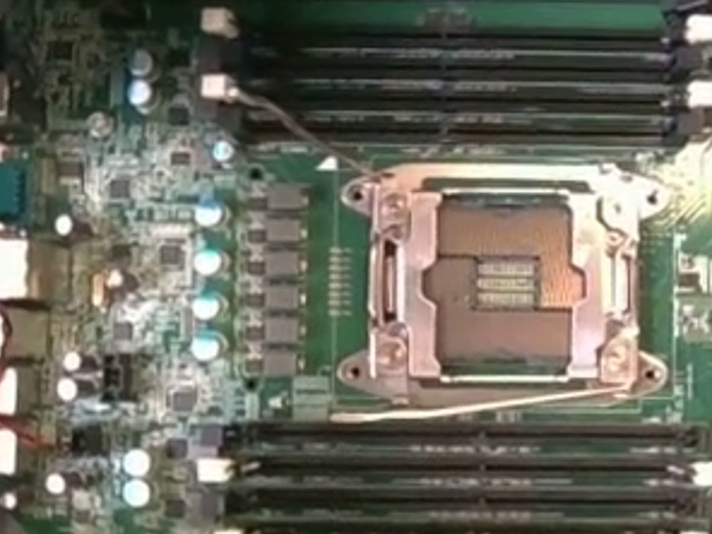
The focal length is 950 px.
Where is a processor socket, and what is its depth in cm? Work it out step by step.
Location: (501, 260)
Edges: (369, 283), (636, 283)
Size in the image = 636 - 369 = 267 px
Physical size ≈ 8.3 cm
Distance = focal length · physical size / size in the image = 950 · 8.3 / 267 = 29.5 cm
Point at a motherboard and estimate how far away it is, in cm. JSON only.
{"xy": [463, 313], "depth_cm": 29.7}
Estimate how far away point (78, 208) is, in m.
0.300
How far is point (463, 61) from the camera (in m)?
0.299
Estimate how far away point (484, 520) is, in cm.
29.5
